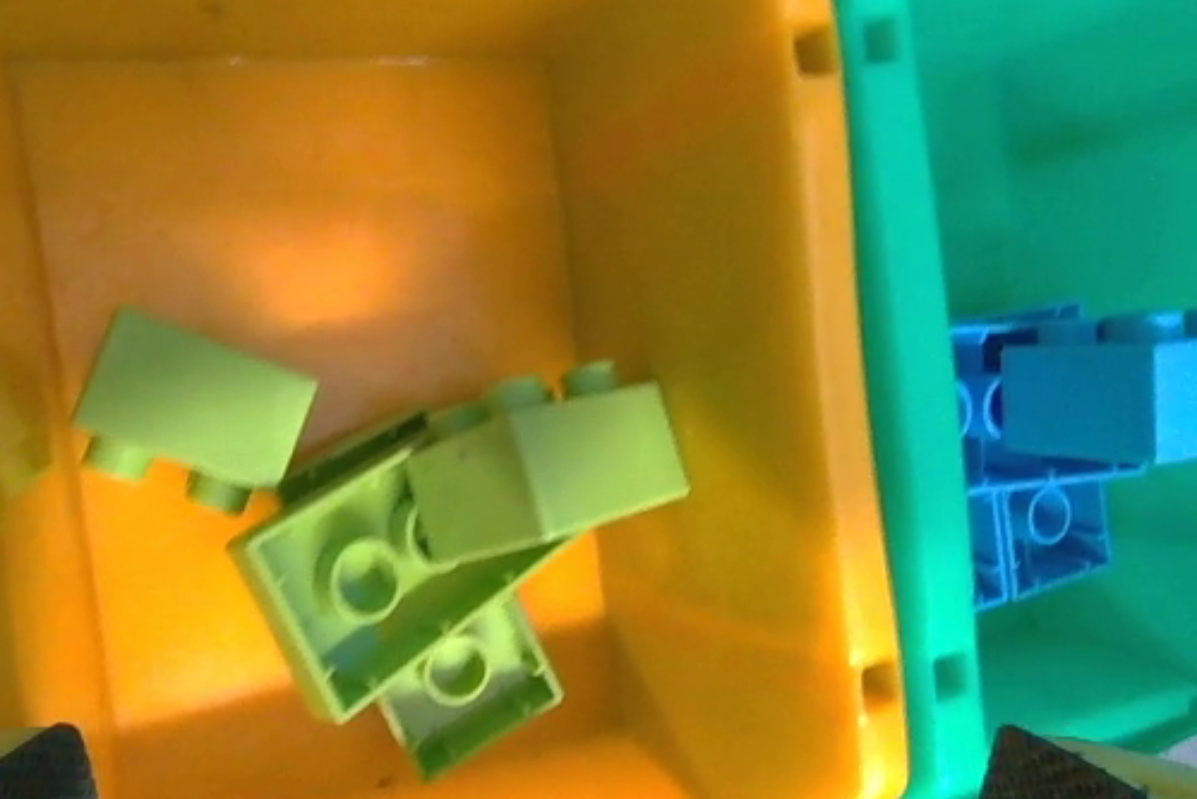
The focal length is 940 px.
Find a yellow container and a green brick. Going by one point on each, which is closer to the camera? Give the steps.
Yellow container: at (423, 133), depth ~ 18.3 cm
Green brick: at (178, 397), depth ~ 14.1 cm
Compare the depths: 14.1 < 18.3
Answer: green brick
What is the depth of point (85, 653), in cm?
14.9
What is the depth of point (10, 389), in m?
0.12
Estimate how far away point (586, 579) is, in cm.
19.9
